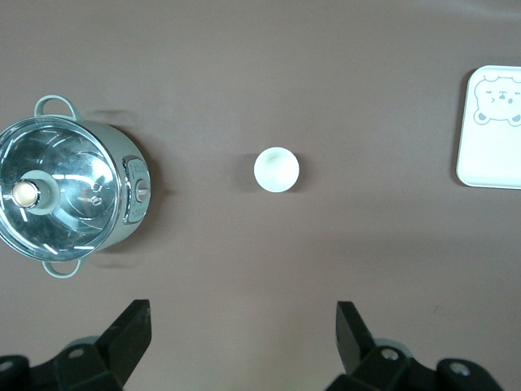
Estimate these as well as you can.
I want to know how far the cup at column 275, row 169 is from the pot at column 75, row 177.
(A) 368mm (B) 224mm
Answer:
A
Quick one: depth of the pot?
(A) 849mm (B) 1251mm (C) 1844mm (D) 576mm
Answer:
D
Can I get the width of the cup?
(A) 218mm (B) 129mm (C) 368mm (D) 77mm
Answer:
D
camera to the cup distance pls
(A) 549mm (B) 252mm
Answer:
A
